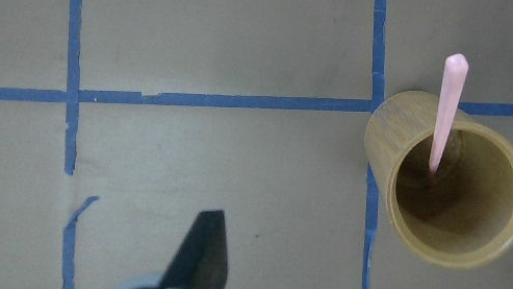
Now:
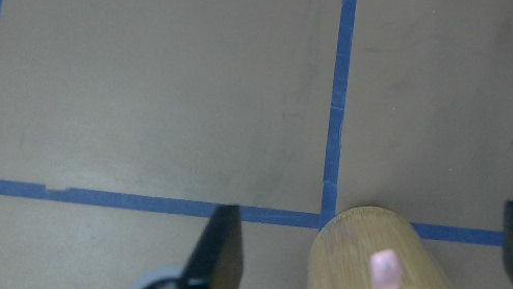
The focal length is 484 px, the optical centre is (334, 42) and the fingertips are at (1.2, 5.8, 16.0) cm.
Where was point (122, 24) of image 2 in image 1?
out of view
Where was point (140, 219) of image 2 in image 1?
[224, 114]
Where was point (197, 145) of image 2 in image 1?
[264, 51]
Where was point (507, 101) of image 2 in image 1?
out of view
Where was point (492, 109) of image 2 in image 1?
out of view
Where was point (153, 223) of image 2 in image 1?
[235, 116]
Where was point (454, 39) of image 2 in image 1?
out of view
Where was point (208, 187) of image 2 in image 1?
[277, 84]
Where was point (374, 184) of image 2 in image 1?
[415, 72]
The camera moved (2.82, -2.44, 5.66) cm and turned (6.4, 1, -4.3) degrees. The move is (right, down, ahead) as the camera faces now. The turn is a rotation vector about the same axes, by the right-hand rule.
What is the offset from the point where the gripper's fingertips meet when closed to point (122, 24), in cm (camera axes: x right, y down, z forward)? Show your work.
Match in image 1: out of view, so can't triangulate
Depth ~ 33.2 cm
Right of the camera = (x - centre x) * depth / focal length = (122 - 334) * 33.2 / 484 = -14.5 cm
Down from the camera = (y - centre y) * depth / focal length = (24 - 42) * 33.2 / 484 = -1.2 cm
Offset = (right, down, depth) - fingertips = (-14.5, -1.2, 33.2) - (1.2, 5.8, 16.0) = (-15.7, -7.0, 17.2) cm
Between the fingers? no
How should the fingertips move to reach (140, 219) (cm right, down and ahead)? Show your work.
Match in image 1: (224, 114)
Lens distortion: small
With the camera's turn undone = (224, 114) rotated by (-6.4, -1, 4.3) degrees = (205, 162)
Shift in x = 205 - 140 = 65 px
Pixels from centre = 205 - 334 = -129 px
Depth = (focal length * move right - pixels from centre * move ahead) / shift = (484 * 2.82 - (-129) * 5.66) / 65 = (1364.88 - (-730.14)) / 65 = 2095.02 / 65 = 32.2 cm
Right of the camera = (x - centre x) * depth / focal length = (140 - 334) * 32.2 / 484 = -12.9 cm
Down from the camera = (y - centre y) * depth / focal length = (219 - 42) * 32.2 / 484 = 11.8 cm
Offset = (right, down, depth) - fingertips = (-12.9, 11.8, 32.2) - (1.2, 5.8, 16.0) = (-14.1, 6.0, 16.2) cm
Between the fingers? no
